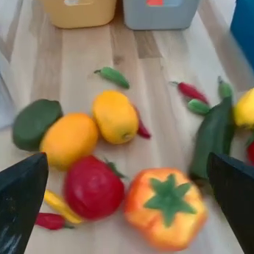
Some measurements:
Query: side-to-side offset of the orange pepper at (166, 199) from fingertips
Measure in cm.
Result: right by 4.4
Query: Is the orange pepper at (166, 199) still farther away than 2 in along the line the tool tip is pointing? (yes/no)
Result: yes
